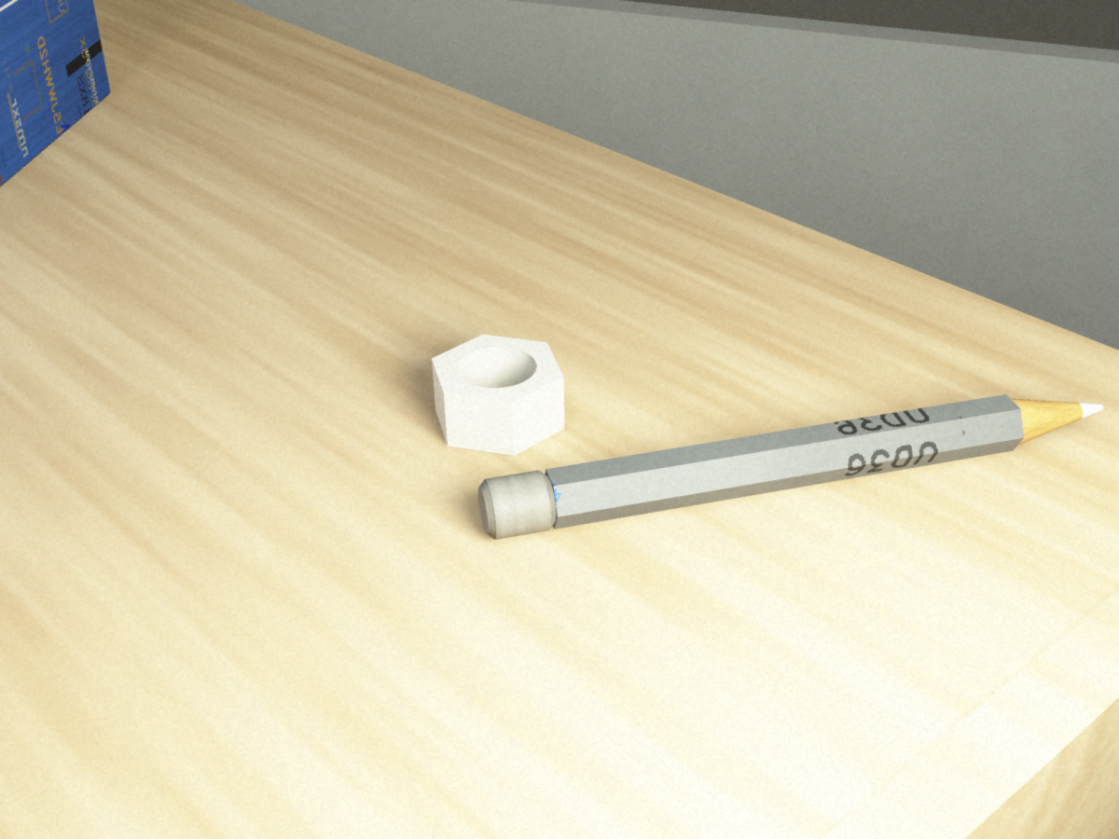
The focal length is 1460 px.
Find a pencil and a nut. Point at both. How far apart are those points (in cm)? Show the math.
Pencil: pixel (765, 463), depth ≈ 21.6 cm
Nut: pixel (498, 408), depth ≈ 22.7 cm
Gap across the image ≈ 4.1 cm
Depth gap = 22.7 - 21.6 = 1.1 cm
Total distance = √(gap across the image² + depth gap²) = √(4.1² + 1.1²) = 4.2 cm
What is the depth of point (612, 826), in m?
0.17
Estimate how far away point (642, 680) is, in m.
0.19
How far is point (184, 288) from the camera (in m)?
0.28
